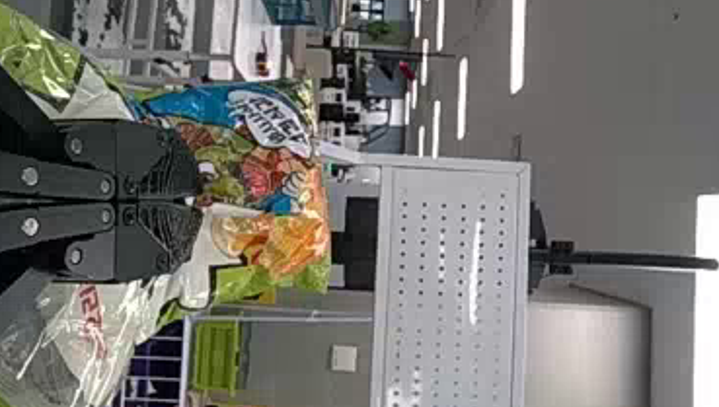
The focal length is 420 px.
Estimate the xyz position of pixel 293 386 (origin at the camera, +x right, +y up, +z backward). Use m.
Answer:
(-0.348, -0.957, -2.193)

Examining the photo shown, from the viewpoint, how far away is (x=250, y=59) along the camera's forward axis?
61.20 inches

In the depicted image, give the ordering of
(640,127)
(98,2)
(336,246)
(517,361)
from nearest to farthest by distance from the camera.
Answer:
1. (517,361)
2. (336,246)
3. (98,2)
4. (640,127)

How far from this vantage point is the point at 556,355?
2177mm

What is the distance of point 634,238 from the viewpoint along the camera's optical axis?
236.6cm

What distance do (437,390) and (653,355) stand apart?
219.6 cm

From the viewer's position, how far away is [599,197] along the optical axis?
2699 millimetres

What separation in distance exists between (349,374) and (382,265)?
182.8cm

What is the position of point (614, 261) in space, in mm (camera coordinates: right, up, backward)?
(853, -196, -1433)

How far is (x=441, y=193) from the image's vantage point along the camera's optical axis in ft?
1.827

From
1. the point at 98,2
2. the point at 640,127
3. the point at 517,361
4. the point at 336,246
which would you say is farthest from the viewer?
the point at 640,127

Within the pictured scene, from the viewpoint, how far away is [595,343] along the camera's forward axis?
7.147 feet

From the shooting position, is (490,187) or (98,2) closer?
(490,187)

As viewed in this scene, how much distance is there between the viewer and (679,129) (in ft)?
6.957

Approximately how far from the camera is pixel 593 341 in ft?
7.149

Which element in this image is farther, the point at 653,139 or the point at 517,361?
the point at 653,139

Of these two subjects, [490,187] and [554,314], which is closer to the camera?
[490,187]

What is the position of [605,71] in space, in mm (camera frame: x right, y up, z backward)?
(1585, 859, -2759)

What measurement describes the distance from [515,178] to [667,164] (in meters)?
2.124

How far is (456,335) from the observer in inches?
21.82

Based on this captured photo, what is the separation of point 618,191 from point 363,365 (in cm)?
179.8

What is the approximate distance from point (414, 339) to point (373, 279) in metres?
0.991

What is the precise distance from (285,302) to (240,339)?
1.200ft
